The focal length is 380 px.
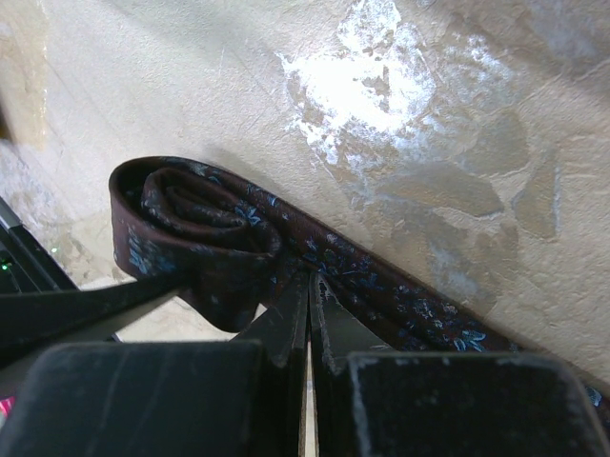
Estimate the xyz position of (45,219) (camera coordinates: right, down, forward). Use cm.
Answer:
(-23.0, -1.3, 31.9)

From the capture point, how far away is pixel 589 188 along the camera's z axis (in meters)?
0.092

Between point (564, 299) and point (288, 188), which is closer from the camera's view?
point (564, 299)

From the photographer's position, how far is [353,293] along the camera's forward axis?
141 mm

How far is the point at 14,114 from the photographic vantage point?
28.1 centimetres

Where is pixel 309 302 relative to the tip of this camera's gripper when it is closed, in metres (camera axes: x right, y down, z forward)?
(0.000, 0.002, -0.039)

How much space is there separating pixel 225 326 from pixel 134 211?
0.055 meters

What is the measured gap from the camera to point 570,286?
0.102m

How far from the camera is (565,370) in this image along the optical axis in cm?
3.3

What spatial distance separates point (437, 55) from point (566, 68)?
31mm

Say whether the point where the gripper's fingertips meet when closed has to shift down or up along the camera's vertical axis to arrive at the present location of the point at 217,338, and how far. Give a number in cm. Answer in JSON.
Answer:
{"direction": "down", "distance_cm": 4.4}

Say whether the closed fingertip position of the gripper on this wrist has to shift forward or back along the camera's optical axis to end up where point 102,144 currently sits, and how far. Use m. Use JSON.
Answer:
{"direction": "forward", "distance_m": 0.071}

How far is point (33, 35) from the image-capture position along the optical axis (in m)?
0.224

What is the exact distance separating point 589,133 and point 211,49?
0.131 m

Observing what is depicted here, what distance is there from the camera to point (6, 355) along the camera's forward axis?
8.3 cm

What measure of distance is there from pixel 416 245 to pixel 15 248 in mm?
411

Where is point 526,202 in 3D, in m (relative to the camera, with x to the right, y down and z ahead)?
(0.058, -0.009, 0.101)

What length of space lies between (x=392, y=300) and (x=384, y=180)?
1.66 inches

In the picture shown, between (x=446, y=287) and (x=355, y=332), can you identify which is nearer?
(x=355, y=332)

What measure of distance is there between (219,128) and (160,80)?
0.136 ft

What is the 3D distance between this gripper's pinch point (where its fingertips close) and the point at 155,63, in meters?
0.120

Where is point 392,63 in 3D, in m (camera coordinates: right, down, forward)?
(0.023, -0.050, 0.109)

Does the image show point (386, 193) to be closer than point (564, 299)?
No

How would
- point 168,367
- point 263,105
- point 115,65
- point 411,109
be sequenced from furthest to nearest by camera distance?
point 115,65 > point 263,105 > point 411,109 > point 168,367

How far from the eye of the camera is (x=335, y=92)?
123 mm

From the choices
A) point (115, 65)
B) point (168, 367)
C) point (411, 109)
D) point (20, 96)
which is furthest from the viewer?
point (20, 96)

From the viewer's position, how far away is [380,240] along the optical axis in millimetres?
132
